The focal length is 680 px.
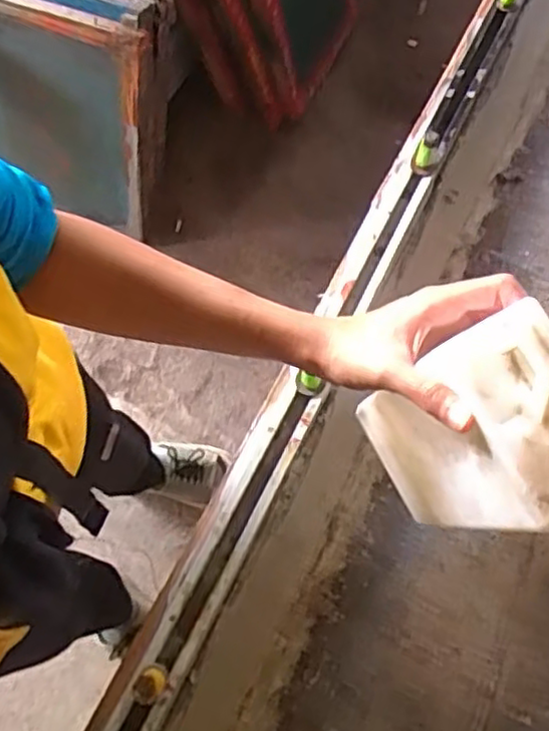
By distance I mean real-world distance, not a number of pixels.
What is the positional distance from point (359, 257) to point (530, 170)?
0.630 ft

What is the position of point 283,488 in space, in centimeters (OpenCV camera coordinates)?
(0.8, 8.7, 51.4)

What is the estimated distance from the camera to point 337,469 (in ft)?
1.696

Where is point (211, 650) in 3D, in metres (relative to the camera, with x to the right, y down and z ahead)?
(-0.040, 0.184, 0.485)

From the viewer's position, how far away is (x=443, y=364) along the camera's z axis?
1.098 ft

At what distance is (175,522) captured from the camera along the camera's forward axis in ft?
4.286

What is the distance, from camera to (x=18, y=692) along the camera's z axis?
1.214 metres

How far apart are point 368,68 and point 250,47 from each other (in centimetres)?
51.5

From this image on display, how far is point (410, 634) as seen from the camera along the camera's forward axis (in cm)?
48.4

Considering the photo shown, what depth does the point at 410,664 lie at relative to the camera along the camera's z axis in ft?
1.573

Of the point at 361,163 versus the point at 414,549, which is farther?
the point at 361,163

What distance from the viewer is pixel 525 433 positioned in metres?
0.303

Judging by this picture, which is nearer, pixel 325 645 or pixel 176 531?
pixel 325 645

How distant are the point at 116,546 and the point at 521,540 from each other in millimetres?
918

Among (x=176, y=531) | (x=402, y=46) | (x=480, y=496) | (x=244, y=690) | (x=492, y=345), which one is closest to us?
(x=492, y=345)

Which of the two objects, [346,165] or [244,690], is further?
[346,165]

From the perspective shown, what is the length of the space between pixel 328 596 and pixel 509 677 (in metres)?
0.128

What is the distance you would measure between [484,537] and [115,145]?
1.014 m

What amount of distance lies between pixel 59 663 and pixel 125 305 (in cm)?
102.1

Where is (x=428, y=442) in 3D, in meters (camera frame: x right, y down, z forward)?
(0.088, 0.042, 0.390)

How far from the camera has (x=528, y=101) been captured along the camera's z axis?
0.604m

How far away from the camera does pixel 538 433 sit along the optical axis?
0.302 metres

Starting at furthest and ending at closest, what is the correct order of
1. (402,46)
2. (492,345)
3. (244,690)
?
(402,46) → (244,690) → (492,345)
